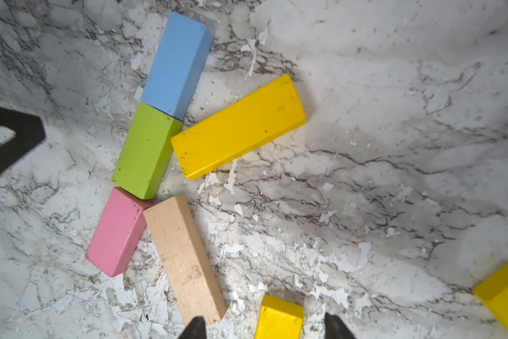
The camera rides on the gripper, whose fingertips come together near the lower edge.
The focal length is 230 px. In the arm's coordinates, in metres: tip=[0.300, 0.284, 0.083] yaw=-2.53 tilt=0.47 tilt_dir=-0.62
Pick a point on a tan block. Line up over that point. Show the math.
Tan block: pixel (169, 217)
Going straight down, the gripper lands at: (277, 270)
Error right in the picture ≈ -0.079 m
Error up in the picture ≈ 0.036 m
Picture right, in the arm's axes = (cos(yaw), sin(yaw)) = (cos(-2.53), sin(-2.53)) = (-0.819, -0.574)
Picture up, in the arm's axes = (-sin(yaw), cos(yaw)) = (0.574, -0.819)
Move = error right × picture right + error up × picture up = -0.079 × (-0.819, -0.574) + 0.036 × (0.574, -0.819) = (0.085, 0.016) m
Goal = tip + move = (0.300, 0.284) + (0.085, 0.016) = (0.385, 0.300) m
Length of the move = √(0.085² + 0.016²) = 0.086 m
Already lined up (within 0.02 m)? 0.086 ≥ 0.02, so no
